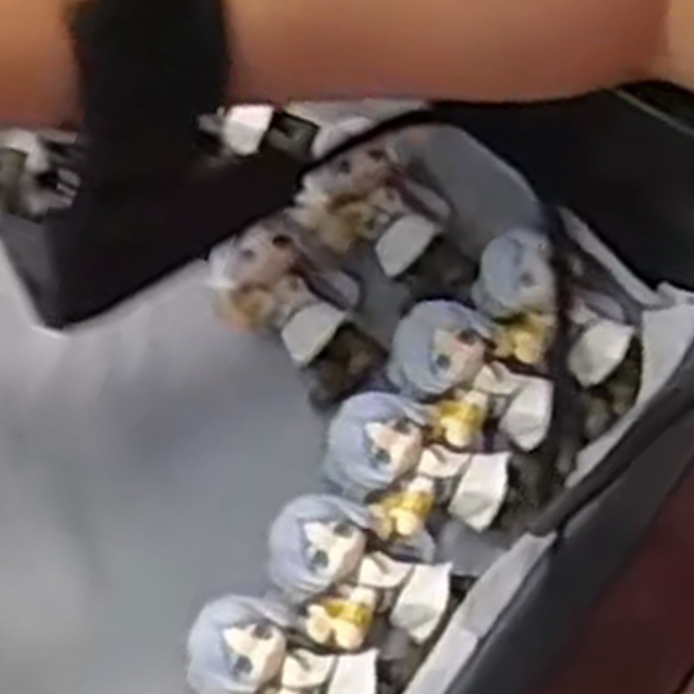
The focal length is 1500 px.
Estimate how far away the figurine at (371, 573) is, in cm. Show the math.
Edges: (269, 576), (454, 576)
Real size ≈ 5.1 cm
Apparent size = 454 - 269 = 185 px
Depth = focal length · real size / apparent size = 1500 · 5.1 / 185 = 41.4 cm
